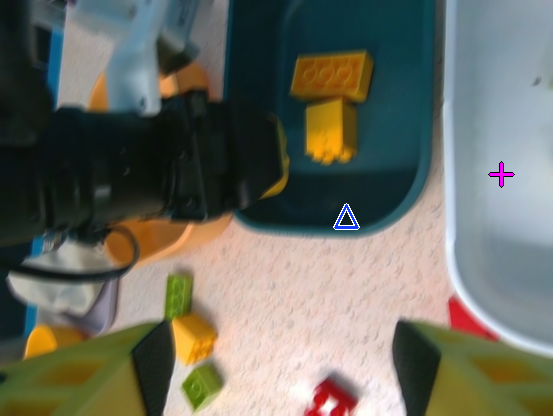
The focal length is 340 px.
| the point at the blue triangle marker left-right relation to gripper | right |
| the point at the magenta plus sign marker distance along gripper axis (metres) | 0.144 |
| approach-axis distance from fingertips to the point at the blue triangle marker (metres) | 0.184 |
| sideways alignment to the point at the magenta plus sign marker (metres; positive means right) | 0.147 |
